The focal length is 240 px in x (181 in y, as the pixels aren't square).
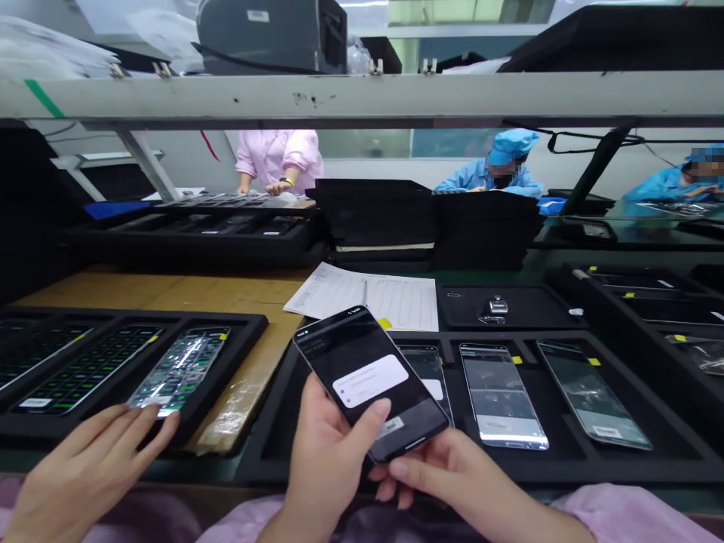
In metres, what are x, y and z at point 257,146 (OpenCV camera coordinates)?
(-0.530, -0.847, 1.274)

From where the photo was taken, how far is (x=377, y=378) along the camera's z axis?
0.696ft

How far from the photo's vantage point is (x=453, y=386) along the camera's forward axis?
321mm

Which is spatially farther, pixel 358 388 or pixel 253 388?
pixel 253 388

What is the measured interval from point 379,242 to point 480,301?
0.295m

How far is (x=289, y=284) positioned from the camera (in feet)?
1.865

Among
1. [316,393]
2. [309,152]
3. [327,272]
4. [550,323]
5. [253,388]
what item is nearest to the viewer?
[316,393]

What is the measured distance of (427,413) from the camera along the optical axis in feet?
0.673

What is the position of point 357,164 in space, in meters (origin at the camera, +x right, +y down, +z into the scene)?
(-0.024, -0.878, 1.492)

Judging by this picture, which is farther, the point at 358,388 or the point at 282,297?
the point at 282,297

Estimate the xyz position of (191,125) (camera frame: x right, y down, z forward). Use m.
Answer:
(-0.590, -0.672, 0.886)

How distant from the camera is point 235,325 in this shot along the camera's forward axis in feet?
1.390

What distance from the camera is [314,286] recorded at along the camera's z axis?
548 mm

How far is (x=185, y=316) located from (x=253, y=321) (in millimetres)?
137

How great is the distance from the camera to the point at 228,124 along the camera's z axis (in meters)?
0.861

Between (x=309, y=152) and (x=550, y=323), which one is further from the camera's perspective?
(x=309, y=152)

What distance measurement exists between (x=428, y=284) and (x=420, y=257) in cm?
10.7

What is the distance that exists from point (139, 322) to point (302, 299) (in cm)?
27.8

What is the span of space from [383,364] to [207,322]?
35.6 centimetres

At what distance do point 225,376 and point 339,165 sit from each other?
157.5 cm

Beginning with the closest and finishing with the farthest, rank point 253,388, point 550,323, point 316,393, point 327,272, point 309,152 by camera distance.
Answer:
point 316,393, point 253,388, point 550,323, point 327,272, point 309,152

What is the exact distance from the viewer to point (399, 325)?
450mm

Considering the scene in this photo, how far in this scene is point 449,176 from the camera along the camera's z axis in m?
1.393
